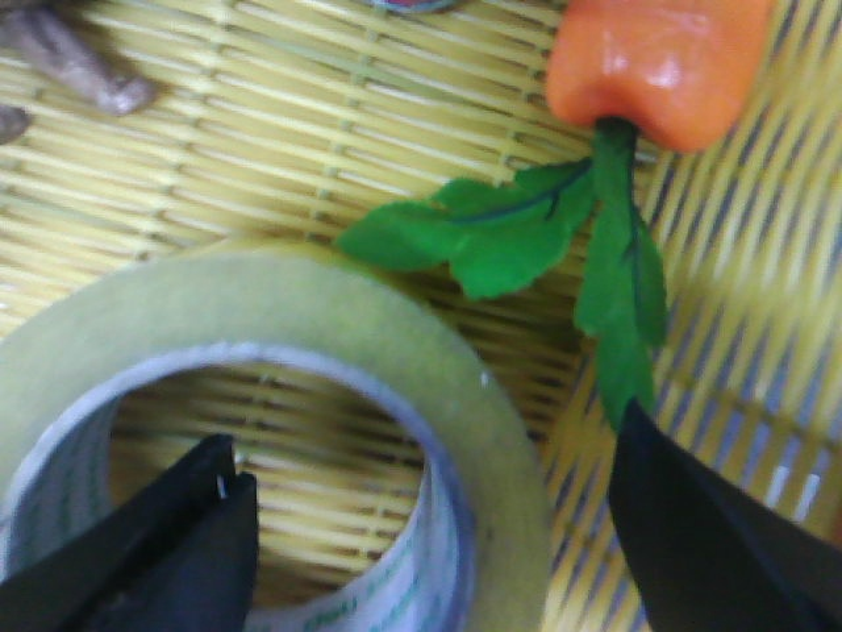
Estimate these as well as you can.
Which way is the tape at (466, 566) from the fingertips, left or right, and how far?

right: 0.6 centimeters

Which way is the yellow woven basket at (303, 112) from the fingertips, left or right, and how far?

left: 3.1 centimeters

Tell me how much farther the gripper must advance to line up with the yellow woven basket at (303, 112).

6.4 centimeters

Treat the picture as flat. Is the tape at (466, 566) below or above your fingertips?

below

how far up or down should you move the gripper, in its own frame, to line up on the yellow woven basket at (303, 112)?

up: 5.8 centimeters

